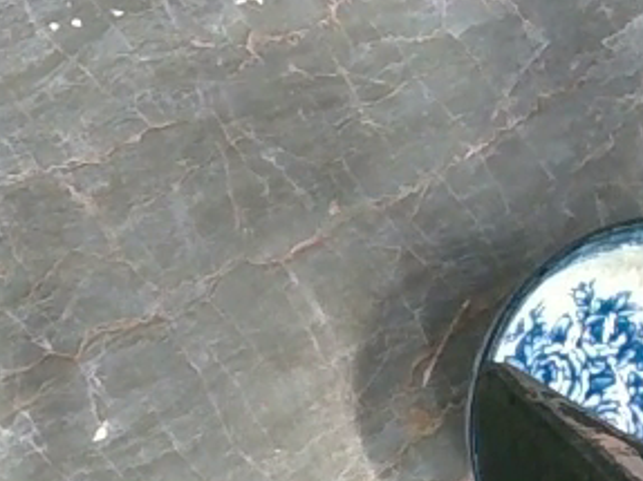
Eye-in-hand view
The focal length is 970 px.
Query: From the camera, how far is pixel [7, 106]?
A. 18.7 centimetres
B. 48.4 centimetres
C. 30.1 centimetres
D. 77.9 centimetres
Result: C.
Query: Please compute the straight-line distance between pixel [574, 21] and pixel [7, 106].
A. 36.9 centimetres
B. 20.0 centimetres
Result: B.
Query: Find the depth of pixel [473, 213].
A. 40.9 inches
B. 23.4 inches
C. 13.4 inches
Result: C.
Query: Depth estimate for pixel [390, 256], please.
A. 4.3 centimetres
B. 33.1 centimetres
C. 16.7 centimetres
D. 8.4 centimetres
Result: B.
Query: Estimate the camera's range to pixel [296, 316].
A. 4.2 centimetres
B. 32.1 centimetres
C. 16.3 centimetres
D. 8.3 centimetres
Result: B.
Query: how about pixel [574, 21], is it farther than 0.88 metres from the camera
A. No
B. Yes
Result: A.
